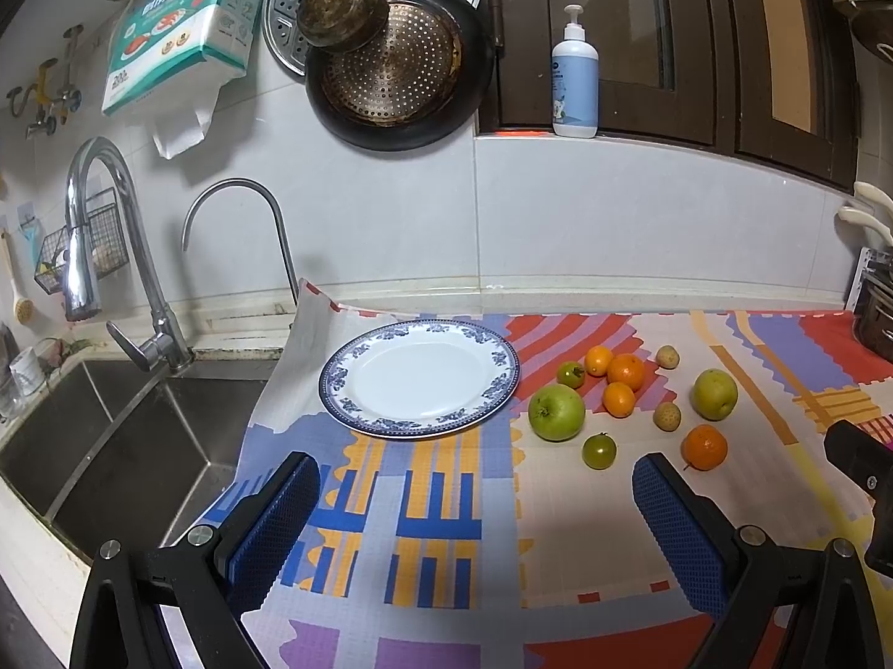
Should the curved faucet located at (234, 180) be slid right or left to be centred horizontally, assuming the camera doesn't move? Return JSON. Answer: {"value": "right"}
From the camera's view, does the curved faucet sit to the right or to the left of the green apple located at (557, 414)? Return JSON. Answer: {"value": "left"}
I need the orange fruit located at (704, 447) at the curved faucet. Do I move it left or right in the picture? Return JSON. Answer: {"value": "left"}
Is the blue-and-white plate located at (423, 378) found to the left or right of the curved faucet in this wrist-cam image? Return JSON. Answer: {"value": "right"}
